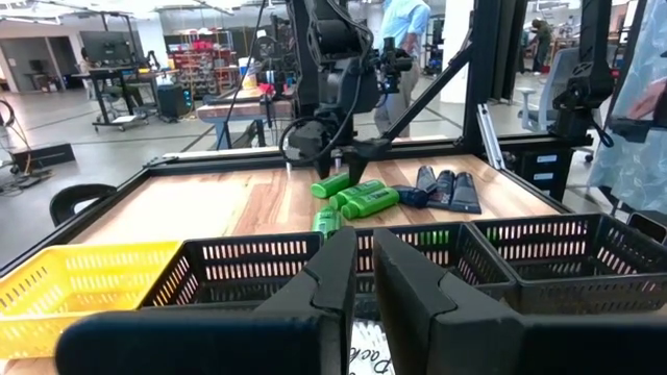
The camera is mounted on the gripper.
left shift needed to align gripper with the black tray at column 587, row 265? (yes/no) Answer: No.
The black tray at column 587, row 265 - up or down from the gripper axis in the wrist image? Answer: Down.
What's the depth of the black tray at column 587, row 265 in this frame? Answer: About 16.7in.
